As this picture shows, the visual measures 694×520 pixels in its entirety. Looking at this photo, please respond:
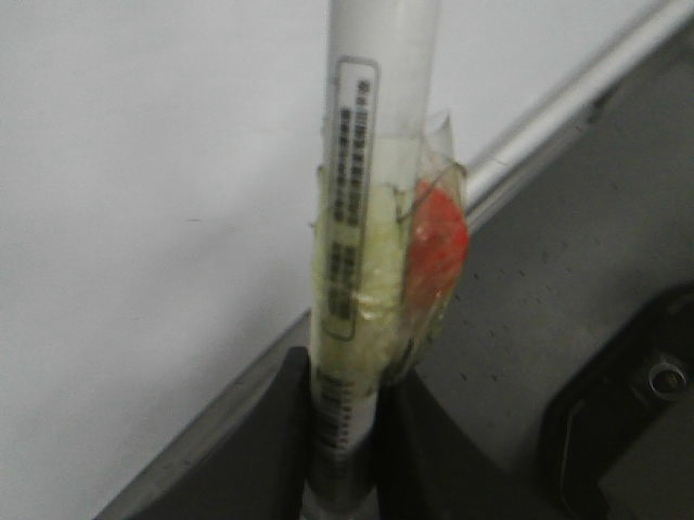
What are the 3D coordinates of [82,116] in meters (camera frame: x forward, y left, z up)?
(0.167, 0.082, 0.038)

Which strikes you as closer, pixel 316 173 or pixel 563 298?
pixel 316 173

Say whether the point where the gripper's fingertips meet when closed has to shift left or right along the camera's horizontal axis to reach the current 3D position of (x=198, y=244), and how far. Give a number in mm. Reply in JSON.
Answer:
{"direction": "left", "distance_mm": 56}

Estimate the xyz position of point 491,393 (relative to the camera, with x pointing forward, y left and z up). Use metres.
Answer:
(1.013, -0.272, -0.293)

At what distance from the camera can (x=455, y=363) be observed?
1.038m

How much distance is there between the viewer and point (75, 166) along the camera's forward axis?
17.3 cm

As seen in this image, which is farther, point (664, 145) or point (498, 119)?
point (664, 145)

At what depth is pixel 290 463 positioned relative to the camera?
0.074 meters

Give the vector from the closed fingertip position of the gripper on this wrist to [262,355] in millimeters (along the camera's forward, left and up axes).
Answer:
(130, 39, -21)

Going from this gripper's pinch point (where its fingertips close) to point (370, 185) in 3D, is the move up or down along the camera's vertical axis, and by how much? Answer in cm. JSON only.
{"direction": "up", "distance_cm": 4.0}

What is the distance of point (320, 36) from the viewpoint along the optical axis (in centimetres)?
18.7

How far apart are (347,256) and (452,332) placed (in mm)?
1010

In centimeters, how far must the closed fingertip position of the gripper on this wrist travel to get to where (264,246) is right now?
11.1

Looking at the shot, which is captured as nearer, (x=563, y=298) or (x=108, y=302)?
(x=108, y=302)

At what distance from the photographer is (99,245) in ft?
0.617

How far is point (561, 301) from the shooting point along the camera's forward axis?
1.015m

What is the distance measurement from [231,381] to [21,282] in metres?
0.099

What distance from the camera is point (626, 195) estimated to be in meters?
1.026

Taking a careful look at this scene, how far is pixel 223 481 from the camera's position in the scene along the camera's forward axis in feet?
0.221

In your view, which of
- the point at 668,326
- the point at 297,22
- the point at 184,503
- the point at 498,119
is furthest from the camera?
the point at 668,326

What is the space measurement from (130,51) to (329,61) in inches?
4.63

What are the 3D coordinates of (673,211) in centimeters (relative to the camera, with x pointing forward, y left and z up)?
(100.1, -60.5, 4.9)

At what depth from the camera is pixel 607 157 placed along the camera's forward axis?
3.436 feet

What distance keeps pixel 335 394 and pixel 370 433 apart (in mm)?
12

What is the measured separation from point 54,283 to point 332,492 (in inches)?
5.41

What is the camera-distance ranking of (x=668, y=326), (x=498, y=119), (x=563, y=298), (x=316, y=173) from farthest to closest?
(x=563, y=298)
(x=668, y=326)
(x=498, y=119)
(x=316, y=173)
